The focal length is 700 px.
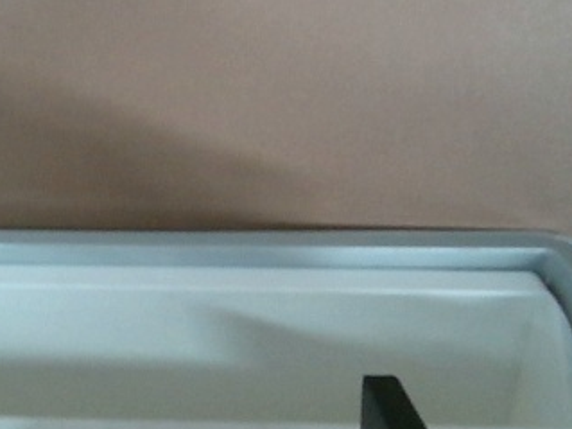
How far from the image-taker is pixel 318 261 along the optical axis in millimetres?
231

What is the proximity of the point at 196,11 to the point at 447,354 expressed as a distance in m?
0.137

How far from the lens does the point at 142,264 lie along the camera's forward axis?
22.7 centimetres

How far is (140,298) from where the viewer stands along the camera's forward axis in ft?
0.740

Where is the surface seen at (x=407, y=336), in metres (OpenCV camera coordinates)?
(0.039, 0.039, 0.236)

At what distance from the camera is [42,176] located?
23.0cm

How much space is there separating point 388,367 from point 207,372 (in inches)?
2.37

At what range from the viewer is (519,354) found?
0.784 feet

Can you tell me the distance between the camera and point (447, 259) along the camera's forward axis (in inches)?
9.17

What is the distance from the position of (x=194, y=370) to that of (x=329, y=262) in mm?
59

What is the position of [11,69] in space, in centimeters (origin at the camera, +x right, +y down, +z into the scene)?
(-8.7, -4.6, 21.0)

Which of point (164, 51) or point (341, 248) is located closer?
point (164, 51)

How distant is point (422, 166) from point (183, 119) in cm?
7.9

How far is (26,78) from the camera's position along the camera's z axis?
21.2 centimetres

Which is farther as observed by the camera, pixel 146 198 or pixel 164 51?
pixel 146 198

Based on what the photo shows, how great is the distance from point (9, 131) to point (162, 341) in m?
0.087

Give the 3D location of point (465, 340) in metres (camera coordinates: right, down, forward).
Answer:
(0.057, 0.040, 0.236)

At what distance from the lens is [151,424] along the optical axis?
17.1 centimetres

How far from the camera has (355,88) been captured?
0.217 metres

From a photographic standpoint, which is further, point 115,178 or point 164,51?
point 115,178

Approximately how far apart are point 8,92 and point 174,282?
82 mm
